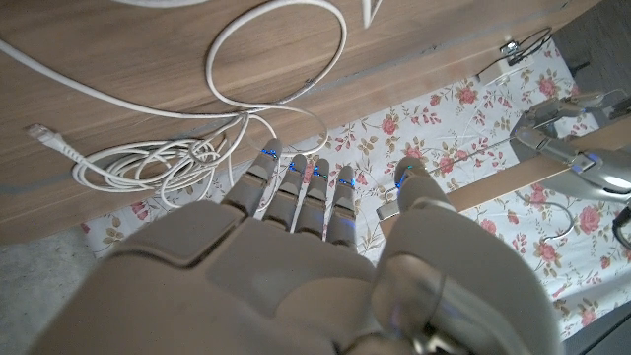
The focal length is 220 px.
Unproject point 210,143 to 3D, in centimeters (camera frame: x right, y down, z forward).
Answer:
(-19.8, -7.0, 39.9)

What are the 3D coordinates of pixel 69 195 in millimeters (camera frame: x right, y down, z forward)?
(-419, 16, 367)

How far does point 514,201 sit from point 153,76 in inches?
37.26

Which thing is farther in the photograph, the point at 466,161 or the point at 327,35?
the point at 466,161

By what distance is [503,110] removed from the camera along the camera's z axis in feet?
2.47

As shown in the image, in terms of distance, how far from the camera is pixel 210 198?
59.5 cm

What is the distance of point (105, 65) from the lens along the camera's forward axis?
0.599ft

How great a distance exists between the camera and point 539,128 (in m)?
0.29

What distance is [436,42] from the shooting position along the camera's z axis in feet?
1.29

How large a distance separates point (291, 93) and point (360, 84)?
153 millimetres

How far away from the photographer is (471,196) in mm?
280

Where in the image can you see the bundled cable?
[148, 162]

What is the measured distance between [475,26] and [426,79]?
17.6 centimetres

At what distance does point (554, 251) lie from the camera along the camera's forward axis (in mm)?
705

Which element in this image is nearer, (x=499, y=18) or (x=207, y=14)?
(x=207, y=14)

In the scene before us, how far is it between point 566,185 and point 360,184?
42.4 cm

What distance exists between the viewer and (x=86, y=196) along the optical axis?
1.297 feet

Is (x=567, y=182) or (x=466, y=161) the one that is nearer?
(x=567, y=182)
